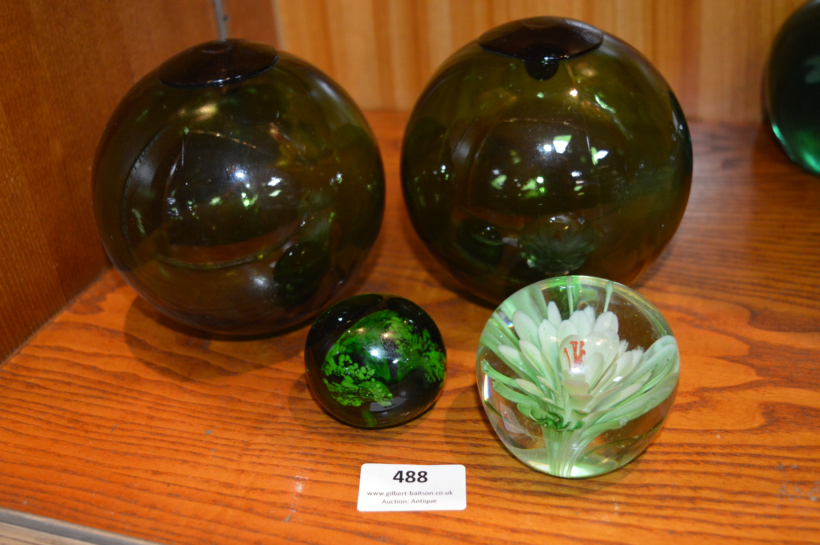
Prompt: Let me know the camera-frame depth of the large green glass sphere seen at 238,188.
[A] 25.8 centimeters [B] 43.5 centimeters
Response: B

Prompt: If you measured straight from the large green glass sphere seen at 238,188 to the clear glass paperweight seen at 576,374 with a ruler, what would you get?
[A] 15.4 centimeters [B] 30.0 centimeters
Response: A

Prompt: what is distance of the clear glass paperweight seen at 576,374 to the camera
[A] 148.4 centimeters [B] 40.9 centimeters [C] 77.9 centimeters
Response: B

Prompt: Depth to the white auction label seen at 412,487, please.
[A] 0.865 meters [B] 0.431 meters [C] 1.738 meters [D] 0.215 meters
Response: B

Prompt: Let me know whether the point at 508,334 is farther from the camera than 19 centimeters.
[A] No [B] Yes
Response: B

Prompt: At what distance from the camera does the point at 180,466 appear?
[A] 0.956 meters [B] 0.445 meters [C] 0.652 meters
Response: B

